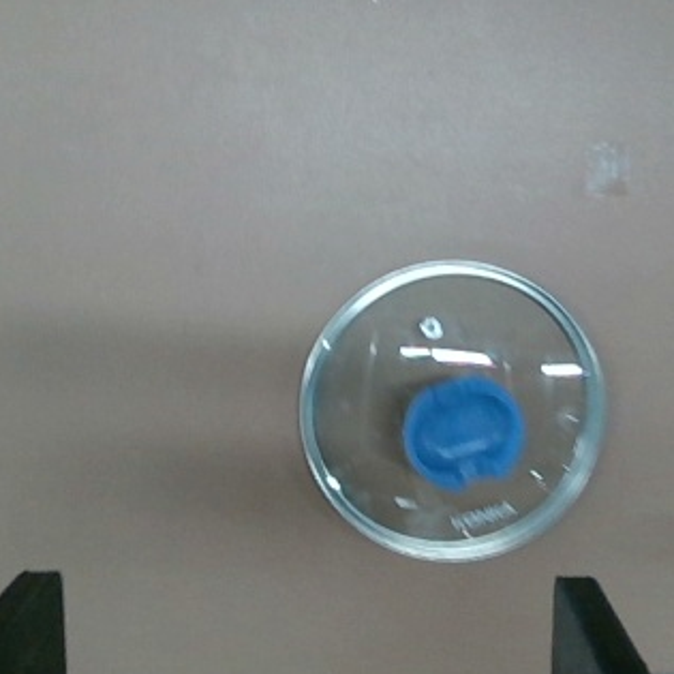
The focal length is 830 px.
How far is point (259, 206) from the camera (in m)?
0.46
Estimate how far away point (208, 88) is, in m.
0.45
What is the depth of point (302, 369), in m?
0.47
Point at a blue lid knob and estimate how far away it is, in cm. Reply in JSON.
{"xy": [465, 424], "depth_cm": 42.4}
